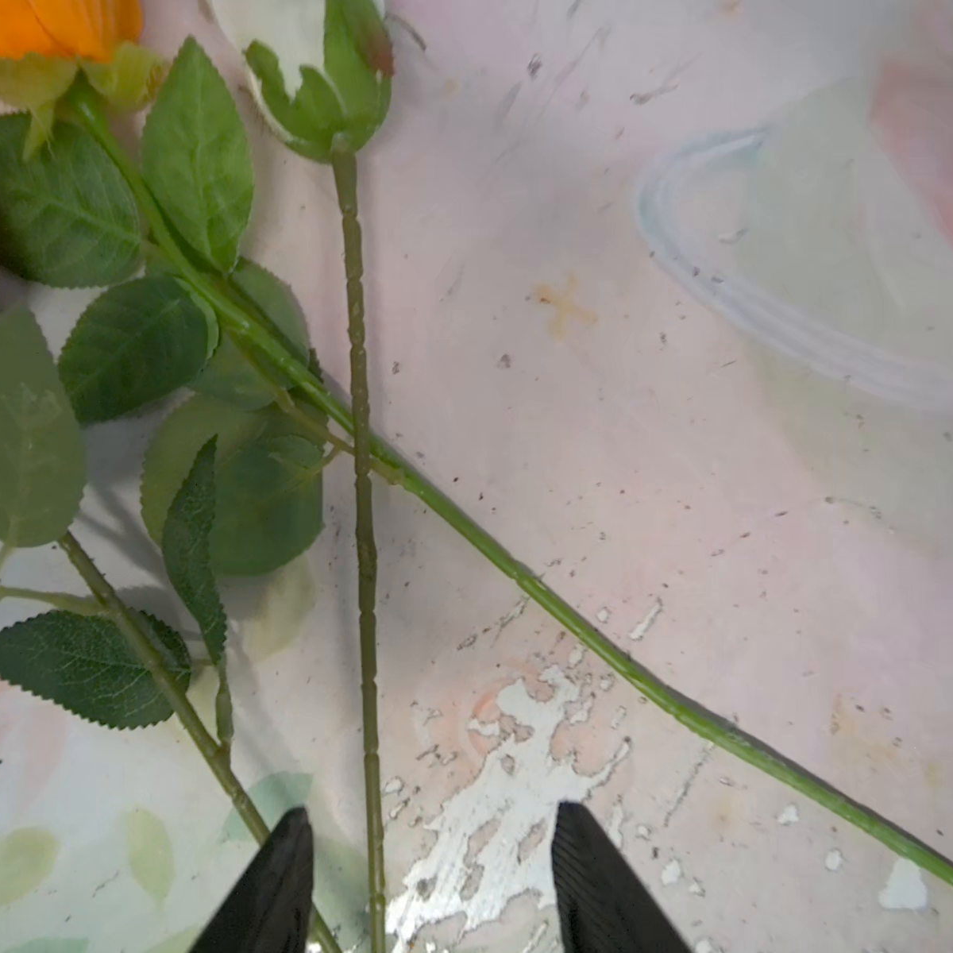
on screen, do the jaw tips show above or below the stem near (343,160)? The jaw tips appear below the stem near (343,160) in the picture.
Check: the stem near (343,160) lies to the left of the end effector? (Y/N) Y
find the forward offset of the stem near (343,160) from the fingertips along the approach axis I'd say 137 mm.
